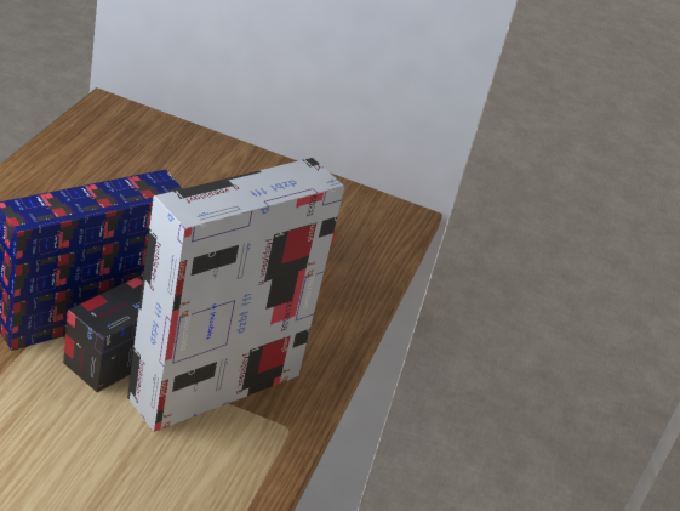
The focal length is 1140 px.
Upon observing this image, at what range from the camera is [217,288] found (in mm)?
1183

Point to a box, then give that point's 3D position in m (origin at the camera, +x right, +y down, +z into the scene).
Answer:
[230,288], at (-0.115, 0.034, 1.197)

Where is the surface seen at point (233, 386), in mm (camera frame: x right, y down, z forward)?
(-122, 149, 1307)

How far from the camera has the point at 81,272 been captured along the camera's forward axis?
4.294ft

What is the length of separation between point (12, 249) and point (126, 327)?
0.149 m

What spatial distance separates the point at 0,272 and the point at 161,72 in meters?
0.571

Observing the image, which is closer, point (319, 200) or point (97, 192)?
point (319, 200)

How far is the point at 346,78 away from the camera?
166.2 centimetres

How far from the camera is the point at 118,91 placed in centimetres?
181.0

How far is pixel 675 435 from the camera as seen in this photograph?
235.6 cm

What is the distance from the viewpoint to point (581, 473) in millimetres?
2581

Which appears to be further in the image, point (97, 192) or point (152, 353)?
point (97, 192)

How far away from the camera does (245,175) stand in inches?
46.94

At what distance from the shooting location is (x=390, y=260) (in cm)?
160.8

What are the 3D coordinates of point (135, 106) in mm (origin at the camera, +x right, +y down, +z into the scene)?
(-325, -236, 1798)

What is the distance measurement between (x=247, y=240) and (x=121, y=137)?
62.0 centimetres

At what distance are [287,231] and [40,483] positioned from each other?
36.2cm
